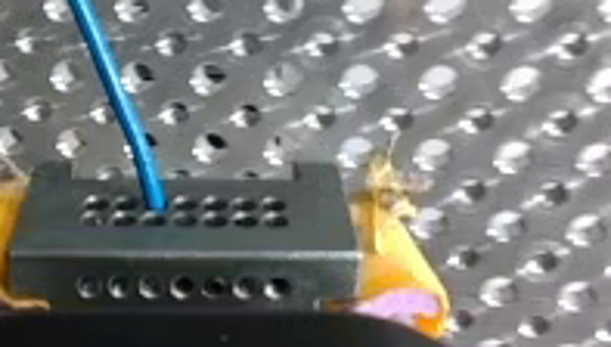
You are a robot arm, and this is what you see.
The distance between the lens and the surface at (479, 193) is 260 mm.
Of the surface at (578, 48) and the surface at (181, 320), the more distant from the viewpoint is the surface at (578, 48).
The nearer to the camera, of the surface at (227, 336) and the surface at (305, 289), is the surface at (227, 336).
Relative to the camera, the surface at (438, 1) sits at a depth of 239 mm.
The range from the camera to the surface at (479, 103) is 249 mm.
